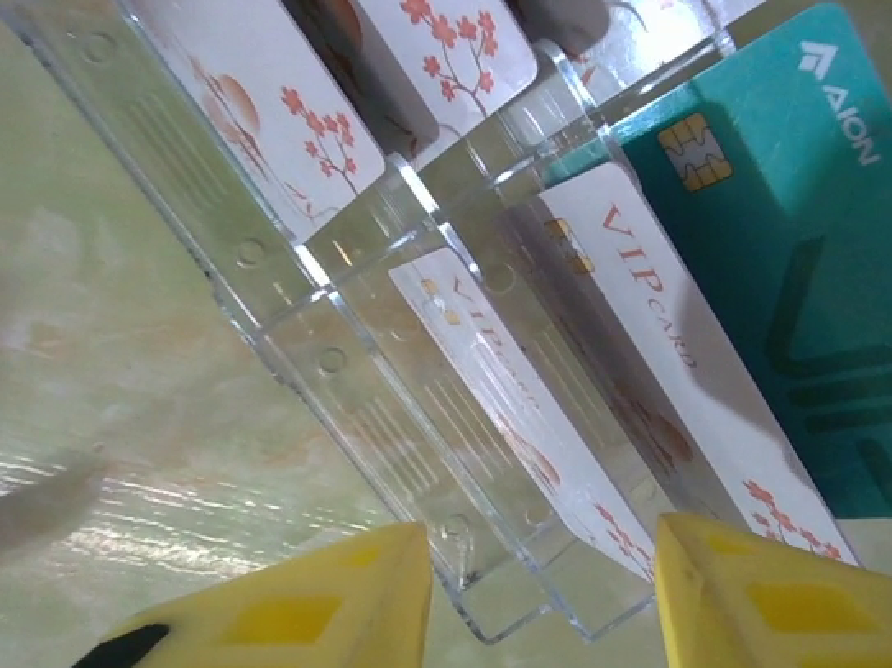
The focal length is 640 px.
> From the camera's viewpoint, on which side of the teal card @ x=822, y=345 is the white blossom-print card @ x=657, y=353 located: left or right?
Left.
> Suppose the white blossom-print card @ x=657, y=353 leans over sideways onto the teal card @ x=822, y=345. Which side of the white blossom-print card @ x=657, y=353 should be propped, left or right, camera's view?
Right.
